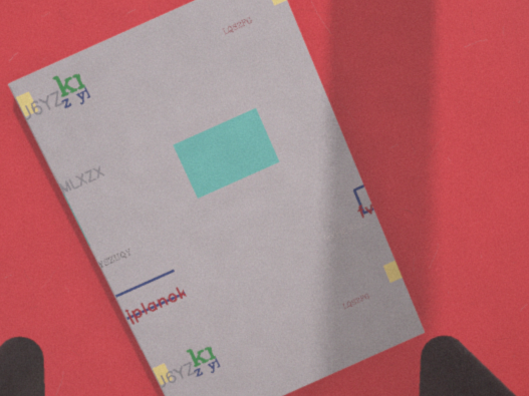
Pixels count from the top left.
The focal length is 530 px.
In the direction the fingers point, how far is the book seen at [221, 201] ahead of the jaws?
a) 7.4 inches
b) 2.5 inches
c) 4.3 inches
a)
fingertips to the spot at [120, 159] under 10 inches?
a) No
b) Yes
b)
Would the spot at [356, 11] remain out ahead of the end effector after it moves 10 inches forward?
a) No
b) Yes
a)
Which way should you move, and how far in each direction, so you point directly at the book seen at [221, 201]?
0.3 inches to the left / 0.6 inches up
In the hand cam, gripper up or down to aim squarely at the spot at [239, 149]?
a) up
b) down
a)
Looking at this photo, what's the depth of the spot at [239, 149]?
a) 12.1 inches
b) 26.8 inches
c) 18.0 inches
a)
